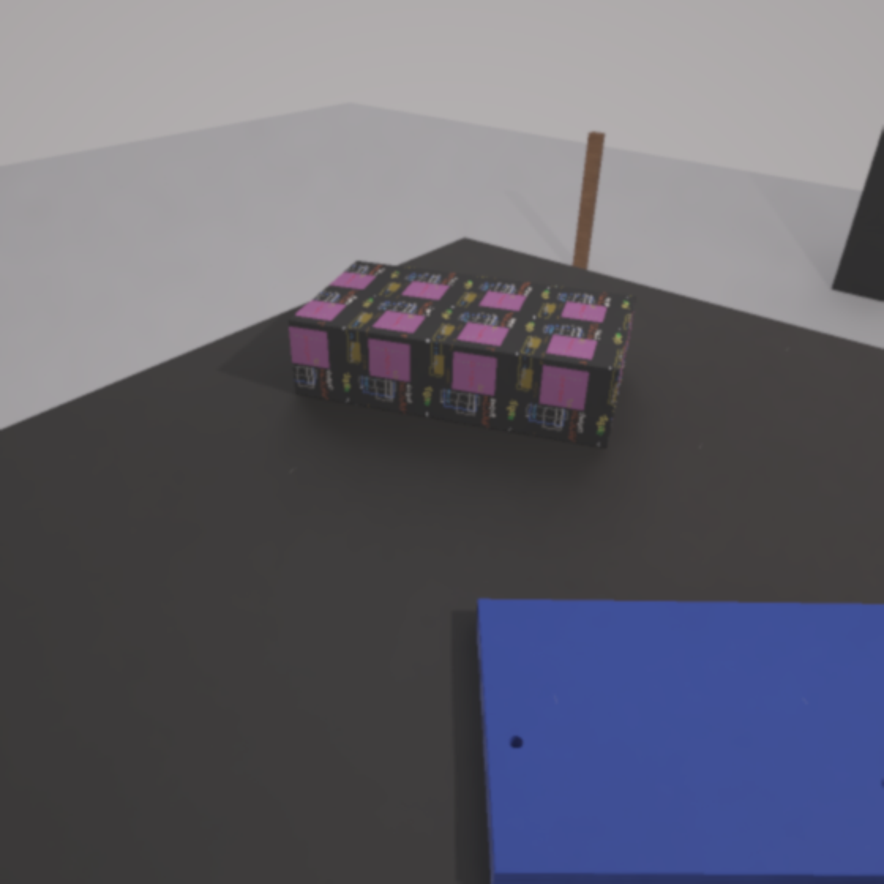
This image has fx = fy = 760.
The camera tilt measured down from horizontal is 33°.
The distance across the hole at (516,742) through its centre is 6mm.
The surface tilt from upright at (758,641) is 90°.
